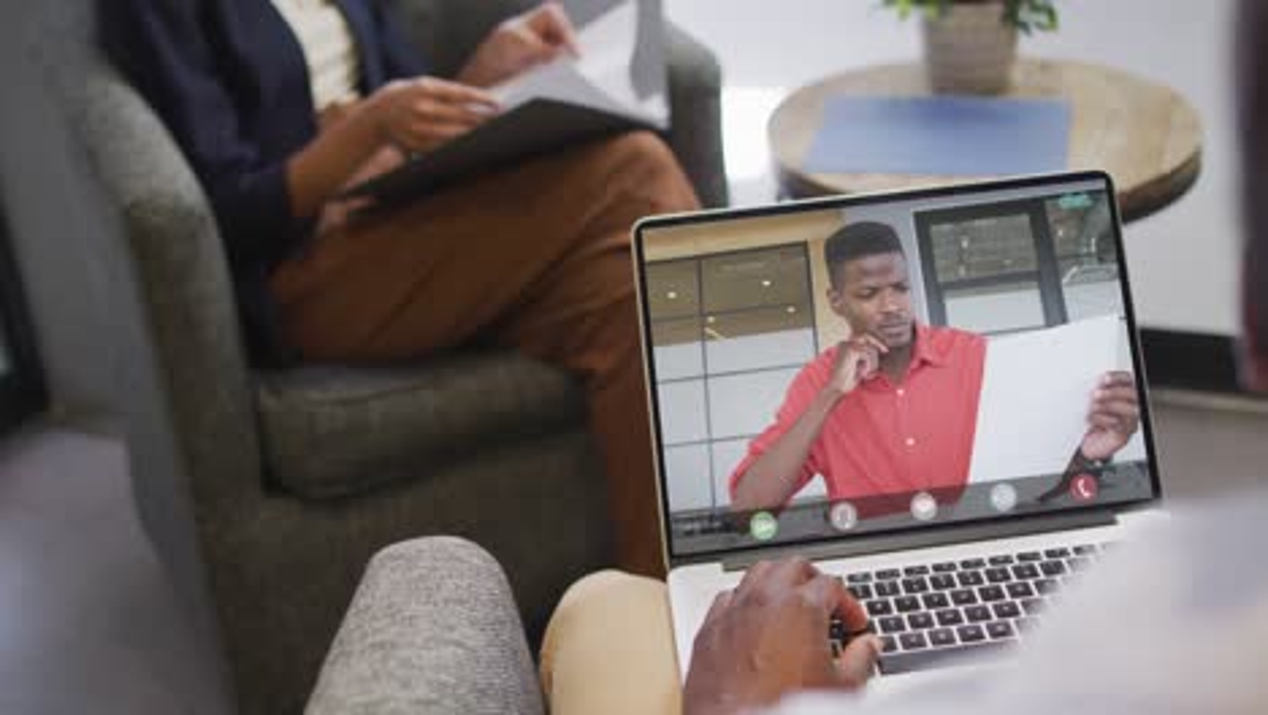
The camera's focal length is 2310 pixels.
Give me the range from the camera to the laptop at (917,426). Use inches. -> 69.7 in
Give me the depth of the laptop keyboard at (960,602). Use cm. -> 171.7 cm
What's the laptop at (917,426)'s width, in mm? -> 381 mm
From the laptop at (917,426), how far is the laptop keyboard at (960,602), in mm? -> 143 mm
